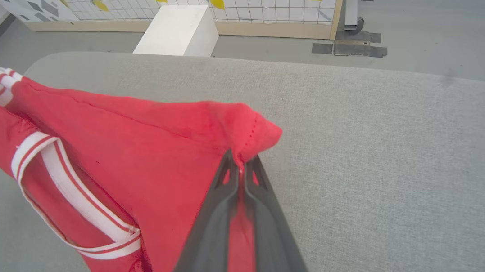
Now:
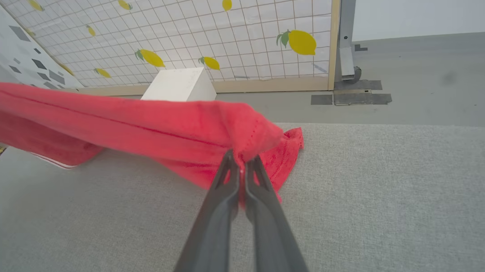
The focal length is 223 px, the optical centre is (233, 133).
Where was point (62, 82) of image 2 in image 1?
[56, 14]
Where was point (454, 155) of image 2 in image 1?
[422, 94]
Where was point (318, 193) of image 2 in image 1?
[312, 117]
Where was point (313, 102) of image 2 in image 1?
[313, 51]
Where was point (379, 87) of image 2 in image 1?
[378, 40]
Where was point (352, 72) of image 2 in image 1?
[355, 22]
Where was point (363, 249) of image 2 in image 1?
[340, 155]
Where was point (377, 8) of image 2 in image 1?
out of view
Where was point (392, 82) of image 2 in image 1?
[392, 36]
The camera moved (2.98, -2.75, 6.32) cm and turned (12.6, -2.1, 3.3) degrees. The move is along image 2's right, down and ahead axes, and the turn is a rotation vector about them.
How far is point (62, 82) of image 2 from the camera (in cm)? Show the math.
In image 1: (56, 14)
Lens distortion: too large to triangulate
Depth by eye ≈ 125.3 cm
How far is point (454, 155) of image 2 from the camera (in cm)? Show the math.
In image 1: (422, 94)
Lens distortion: too large to triangulate
Depth by eye ≈ 23.7 cm
